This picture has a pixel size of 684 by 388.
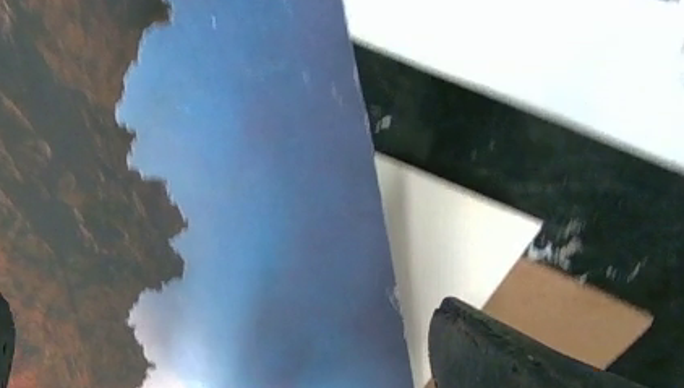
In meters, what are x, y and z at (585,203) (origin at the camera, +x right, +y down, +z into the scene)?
(0.055, 0.002, 0.171)

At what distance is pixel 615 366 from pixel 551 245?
1.63 inches

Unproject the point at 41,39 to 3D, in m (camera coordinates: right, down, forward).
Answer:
(-0.068, -0.035, 0.151)

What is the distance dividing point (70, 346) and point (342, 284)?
85mm

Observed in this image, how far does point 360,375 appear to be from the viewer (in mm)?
195

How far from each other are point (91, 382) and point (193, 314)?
0.154ft

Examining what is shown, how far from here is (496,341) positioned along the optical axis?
0.12 metres

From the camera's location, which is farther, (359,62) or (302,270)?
(302,270)

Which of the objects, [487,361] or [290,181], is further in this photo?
[290,181]

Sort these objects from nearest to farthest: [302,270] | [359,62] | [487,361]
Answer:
1. [487,361]
2. [359,62]
3. [302,270]

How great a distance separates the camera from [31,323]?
0.19 meters

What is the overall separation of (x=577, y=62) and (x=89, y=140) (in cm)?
10.6

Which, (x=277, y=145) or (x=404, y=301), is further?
(x=404, y=301)

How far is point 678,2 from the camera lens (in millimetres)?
133

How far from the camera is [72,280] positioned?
18.4cm

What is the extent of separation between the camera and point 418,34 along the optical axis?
130 mm

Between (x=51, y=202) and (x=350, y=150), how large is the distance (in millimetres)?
78

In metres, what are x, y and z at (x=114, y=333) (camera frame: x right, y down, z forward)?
(-0.065, 0.040, 0.193)

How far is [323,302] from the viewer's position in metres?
0.18

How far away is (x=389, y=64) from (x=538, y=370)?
77 mm

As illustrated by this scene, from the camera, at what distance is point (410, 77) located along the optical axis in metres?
0.16

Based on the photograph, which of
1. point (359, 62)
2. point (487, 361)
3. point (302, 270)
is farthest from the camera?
point (302, 270)

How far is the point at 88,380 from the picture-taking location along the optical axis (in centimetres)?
20.4
